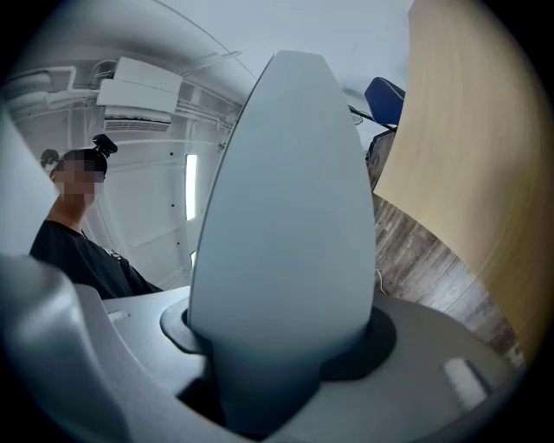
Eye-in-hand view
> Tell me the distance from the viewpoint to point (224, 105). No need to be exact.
approximately 2.1 m
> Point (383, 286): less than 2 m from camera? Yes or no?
yes
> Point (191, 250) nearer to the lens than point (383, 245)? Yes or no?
no
